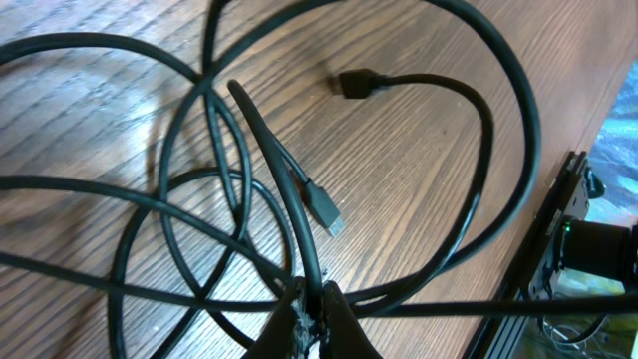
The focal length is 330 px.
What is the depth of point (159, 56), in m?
0.14
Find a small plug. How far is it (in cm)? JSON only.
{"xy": [322, 207], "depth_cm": 20.5}
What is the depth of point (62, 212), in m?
0.13
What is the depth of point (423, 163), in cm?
27.2
